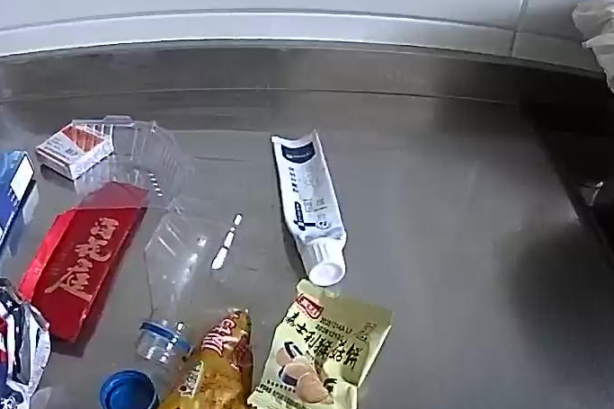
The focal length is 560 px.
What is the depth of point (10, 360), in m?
0.248
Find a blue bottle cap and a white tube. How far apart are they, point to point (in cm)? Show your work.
Blue bottle cap: pixel (129, 397), depth ~ 29.5 cm
White tube: pixel (308, 199), depth ~ 40.1 cm
Offset in the image plane ~ 16.4 cm
Depth offset = 40.1 - 29.5 = 10.6 cm
Total distance = sqrt(offset in the image plane**2 + depth offset**2) = sqrt(16.4**2 + 10.6**2) = 19.5 cm
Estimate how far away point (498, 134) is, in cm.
48.4
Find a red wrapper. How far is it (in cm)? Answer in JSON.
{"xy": [69, 275], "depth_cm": 34.1}
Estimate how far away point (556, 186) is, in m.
0.435
